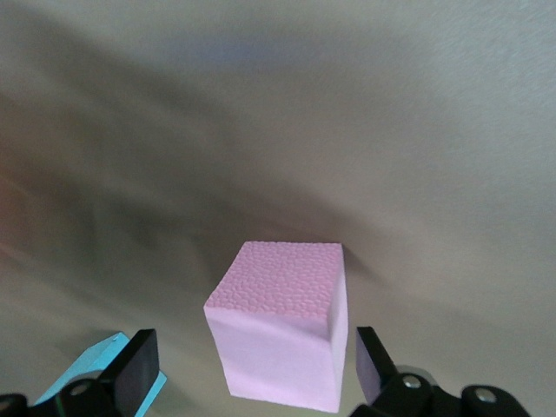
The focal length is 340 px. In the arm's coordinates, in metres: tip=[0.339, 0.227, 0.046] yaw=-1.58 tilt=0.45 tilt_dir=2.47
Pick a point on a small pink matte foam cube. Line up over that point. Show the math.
Small pink matte foam cube: pixel (282, 327)
Where the gripper would land: (258, 332)
Error right in the picture ≈ 0.015 m
Error up in the picture ≈ 0.017 m
Picture right, in the arm's axes = (cos(yaw), sin(yaw)) = (cos(-1.58), sin(-1.58)) = (-0.009, -1.000)
Picture up, in the arm's axes = (-sin(yaw), cos(yaw)) = (1.000, -0.009)
Move = error right × picture right + error up × picture up = 0.015 × (-0.009, -1.000) + 0.017 × (1.000, -0.009) = (0.017, -0.015) m
New position = tip + move = (0.339, 0.227) + (0.017, -0.015) = (0.356, 0.212) m
Distance to move = √(0.017² + (-0.015)²) = 0.023 m
Lined up to begin with (within 0.02 m)? 0.023 ≥ 0.02, so no
